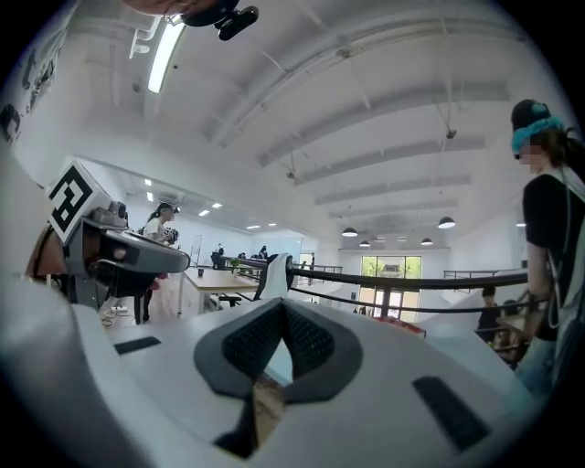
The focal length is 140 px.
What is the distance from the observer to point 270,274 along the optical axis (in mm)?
1350

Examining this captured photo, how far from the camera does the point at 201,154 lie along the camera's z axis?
256.8cm

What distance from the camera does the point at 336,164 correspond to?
358.8 centimetres

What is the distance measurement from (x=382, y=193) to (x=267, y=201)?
382.9 cm

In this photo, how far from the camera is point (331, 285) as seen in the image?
6.186 metres

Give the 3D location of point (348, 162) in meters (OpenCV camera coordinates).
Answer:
(1.681, -1.972, 3.438)

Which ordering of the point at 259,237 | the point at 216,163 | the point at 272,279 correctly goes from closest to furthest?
1. the point at 272,279
2. the point at 216,163
3. the point at 259,237

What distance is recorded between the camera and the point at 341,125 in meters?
2.145

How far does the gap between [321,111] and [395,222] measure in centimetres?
562.1

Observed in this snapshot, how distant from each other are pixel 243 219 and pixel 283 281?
18.225ft

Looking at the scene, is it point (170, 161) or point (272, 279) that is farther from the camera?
point (170, 161)

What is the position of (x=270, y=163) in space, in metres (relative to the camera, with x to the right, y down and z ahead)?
(-0.478, -1.807, 3.346)

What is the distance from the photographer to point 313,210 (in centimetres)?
562.8

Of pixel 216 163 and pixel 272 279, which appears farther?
pixel 216 163

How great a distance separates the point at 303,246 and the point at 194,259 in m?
5.197

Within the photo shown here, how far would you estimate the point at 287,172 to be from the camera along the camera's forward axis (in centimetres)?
391.1

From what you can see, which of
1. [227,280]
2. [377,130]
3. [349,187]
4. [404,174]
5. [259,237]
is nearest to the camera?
[227,280]

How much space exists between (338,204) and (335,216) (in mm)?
763

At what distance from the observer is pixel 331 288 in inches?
243.22

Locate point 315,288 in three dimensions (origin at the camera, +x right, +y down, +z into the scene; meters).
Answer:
(1.168, 2.390, 5.623)

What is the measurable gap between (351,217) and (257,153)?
4.720m

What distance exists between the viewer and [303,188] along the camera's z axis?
485.2 cm

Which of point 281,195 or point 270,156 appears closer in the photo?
point 270,156
